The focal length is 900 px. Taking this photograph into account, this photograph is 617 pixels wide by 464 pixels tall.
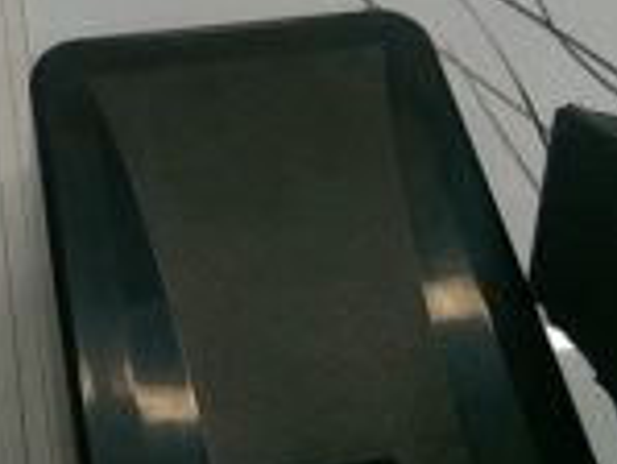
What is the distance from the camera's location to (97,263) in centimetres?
9.2

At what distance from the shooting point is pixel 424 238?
0.099m

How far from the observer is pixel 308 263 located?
0.098m

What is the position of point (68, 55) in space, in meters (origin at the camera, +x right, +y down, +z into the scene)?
(-0.028, -0.020, 0.101)

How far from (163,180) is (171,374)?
2.2cm

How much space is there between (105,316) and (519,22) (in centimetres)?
10.0

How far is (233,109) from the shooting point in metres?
0.103

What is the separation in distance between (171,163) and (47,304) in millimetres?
30

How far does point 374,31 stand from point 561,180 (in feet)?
0.093

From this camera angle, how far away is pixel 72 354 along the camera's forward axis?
88 mm

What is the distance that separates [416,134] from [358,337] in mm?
25

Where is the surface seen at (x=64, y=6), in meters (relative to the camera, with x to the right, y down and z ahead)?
(-0.040, -0.037, 0.140)

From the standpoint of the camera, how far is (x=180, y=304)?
0.305 ft

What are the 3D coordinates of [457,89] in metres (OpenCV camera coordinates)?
(0.023, -0.024, 0.152)

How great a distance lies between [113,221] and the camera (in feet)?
0.310

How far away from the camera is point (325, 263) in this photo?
99mm

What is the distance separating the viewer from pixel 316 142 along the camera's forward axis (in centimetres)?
10.4
